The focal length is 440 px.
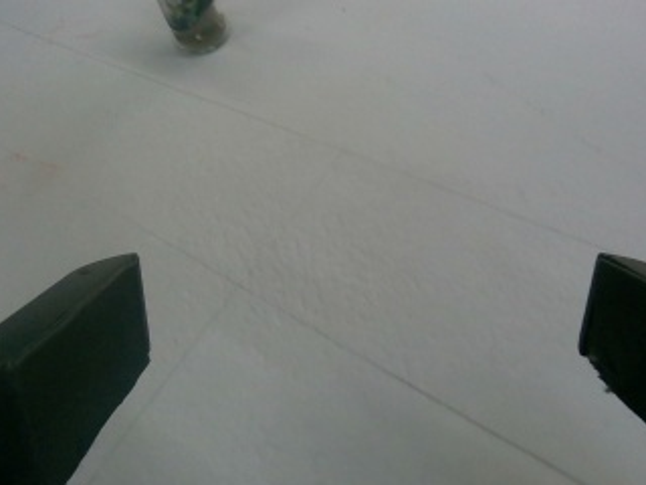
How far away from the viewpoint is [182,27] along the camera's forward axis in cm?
28.7

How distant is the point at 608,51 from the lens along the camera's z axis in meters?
0.249

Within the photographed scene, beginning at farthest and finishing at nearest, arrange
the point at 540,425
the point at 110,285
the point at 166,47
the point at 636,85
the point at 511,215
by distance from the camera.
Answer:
the point at 166,47, the point at 636,85, the point at 511,215, the point at 540,425, the point at 110,285

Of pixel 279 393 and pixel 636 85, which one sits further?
pixel 636 85

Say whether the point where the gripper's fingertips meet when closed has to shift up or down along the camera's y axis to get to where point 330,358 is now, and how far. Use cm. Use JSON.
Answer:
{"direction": "down", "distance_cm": 4.1}

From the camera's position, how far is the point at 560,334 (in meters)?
0.172

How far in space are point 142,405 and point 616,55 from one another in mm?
304

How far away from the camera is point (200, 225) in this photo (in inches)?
8.87

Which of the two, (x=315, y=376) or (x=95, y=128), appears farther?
(x=95, y=128)

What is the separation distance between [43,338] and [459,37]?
0.939ft

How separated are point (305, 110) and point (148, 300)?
139 mm

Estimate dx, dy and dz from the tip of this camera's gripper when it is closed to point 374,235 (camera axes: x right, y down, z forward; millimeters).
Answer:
(16, -10, 95)

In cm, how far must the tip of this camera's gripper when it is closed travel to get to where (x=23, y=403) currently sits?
7.5

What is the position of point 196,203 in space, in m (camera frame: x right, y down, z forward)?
(-0.067, -0.021, 0.234)

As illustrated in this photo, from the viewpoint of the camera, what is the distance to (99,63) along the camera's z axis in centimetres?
31.7

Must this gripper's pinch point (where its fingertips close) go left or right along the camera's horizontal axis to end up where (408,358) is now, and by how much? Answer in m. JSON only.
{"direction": "right", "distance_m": 0.026}

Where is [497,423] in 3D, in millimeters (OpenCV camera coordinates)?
(63, 65, 158)

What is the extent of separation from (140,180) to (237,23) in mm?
150

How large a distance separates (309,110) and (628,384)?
0.715ft

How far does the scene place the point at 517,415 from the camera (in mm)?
159

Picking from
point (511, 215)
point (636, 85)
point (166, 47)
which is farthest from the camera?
point (166, 47)

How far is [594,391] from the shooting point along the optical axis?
160mm

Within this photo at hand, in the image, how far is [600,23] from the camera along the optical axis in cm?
26.3

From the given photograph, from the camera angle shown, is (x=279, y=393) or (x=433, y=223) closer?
(x=279, y=393)

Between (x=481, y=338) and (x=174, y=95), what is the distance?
236mm

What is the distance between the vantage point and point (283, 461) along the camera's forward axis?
0.530 feet

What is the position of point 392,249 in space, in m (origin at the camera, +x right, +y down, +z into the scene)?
(0.032, 0.003, 0.202)
